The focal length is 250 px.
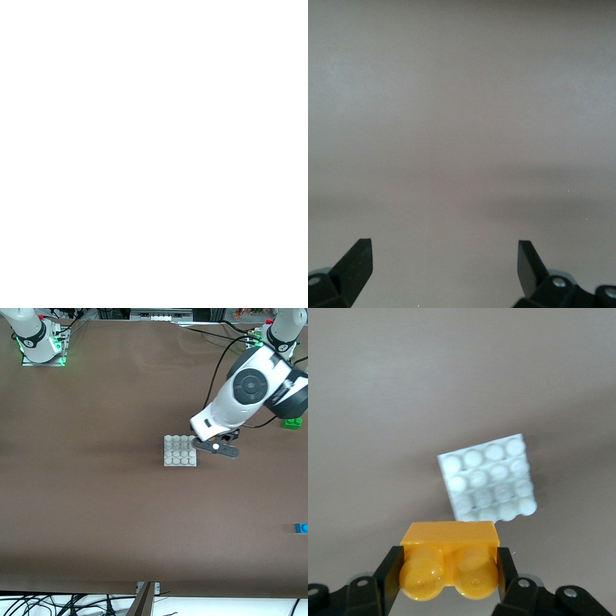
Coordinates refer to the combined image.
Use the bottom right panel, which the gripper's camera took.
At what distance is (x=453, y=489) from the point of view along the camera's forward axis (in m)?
0.364

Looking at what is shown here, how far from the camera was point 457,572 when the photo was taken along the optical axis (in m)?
0.136

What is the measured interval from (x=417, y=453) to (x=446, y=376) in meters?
0.117

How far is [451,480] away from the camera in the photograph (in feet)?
1.195

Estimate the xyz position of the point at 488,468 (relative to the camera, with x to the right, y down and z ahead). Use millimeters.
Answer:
(40, 9, 371)

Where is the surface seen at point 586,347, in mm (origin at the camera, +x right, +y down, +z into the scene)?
(181, -166, 359)

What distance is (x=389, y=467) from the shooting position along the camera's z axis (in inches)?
14.61

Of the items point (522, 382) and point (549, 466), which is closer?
point (522, 382)

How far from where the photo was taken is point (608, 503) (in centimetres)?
41.6

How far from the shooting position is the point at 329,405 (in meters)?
0.345

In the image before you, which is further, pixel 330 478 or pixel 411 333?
pixel 330 478

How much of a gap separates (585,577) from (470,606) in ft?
0.710

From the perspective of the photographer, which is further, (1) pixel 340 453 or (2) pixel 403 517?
(2) pixel 403 517

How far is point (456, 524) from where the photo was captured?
0.175 m

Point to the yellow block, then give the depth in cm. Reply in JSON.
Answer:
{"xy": [449, 547], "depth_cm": 14.6}

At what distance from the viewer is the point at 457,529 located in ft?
0.542

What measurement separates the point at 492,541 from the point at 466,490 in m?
0.224

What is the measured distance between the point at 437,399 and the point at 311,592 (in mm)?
292
